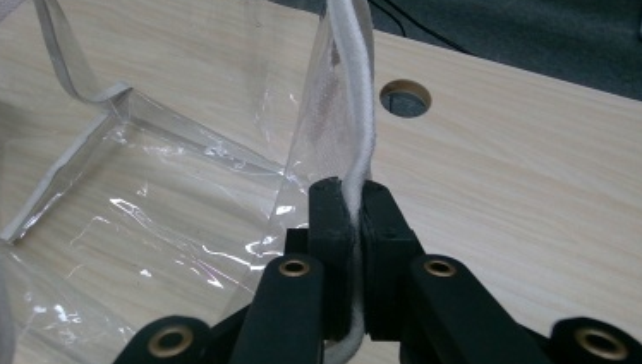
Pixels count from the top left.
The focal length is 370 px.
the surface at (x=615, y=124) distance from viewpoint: 0.34 metres.
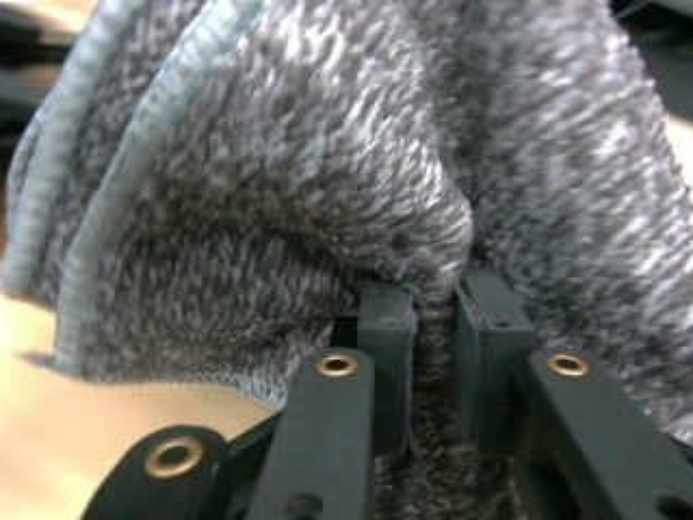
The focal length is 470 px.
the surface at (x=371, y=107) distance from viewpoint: 0.08 metres.
